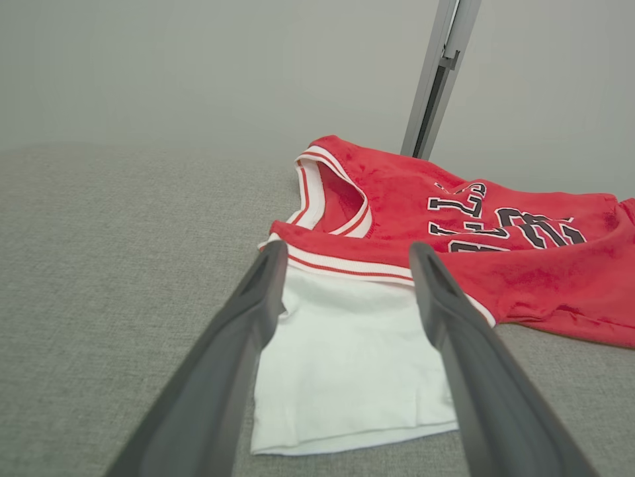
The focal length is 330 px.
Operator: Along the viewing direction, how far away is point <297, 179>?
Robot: 376 millimetres
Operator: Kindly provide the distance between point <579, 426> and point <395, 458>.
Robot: 110 millimetres
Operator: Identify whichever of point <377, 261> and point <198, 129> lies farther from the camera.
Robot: point <198, 129>
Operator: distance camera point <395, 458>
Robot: 152 millimetres
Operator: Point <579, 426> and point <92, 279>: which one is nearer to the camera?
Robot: point <579, 426>
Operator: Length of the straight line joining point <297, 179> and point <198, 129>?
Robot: 413 millimetres
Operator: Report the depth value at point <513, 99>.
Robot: 621 millimetres
